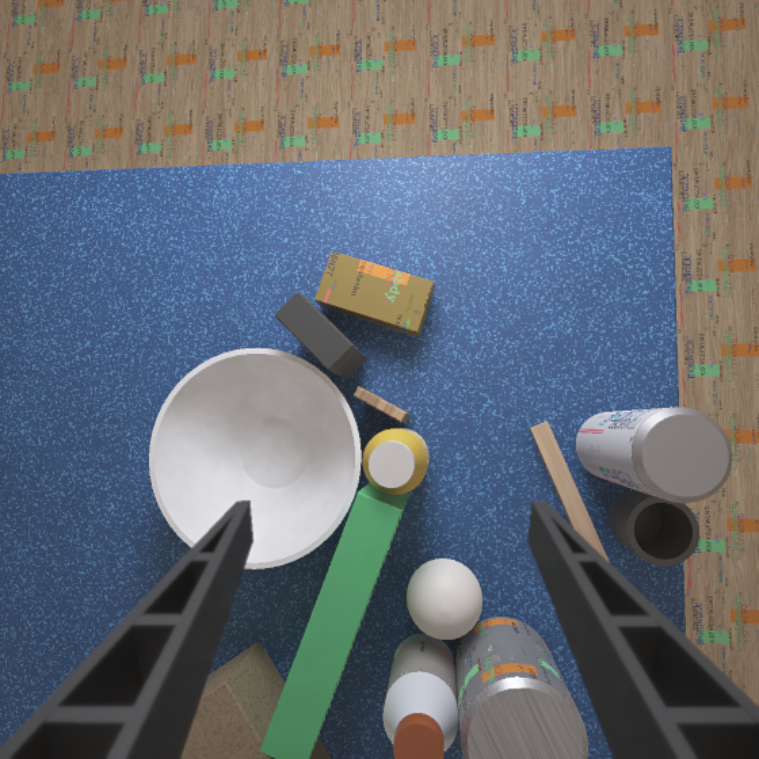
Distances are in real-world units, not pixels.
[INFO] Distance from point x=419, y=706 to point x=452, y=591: 7.5 cm
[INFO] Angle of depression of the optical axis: 82°
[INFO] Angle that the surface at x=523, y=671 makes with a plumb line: 1°
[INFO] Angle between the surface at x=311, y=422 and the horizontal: 42°
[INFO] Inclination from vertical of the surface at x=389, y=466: 90°
